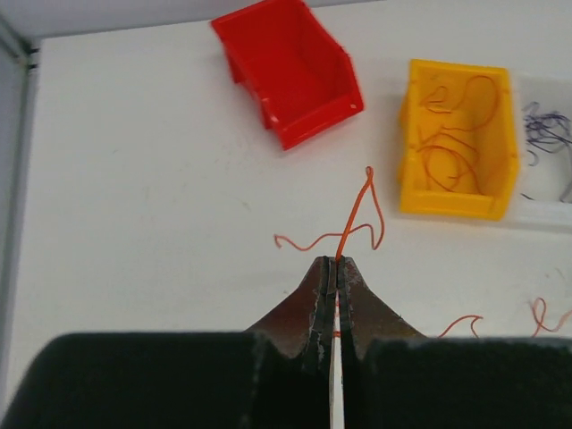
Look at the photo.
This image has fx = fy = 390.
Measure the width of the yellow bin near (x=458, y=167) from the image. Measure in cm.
about 12.5 cm
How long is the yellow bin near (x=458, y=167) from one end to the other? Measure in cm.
about 18.4 cm
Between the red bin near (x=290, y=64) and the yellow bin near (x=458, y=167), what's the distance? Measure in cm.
about 27.7 cm
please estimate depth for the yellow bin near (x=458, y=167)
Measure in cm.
about 49.8 cm
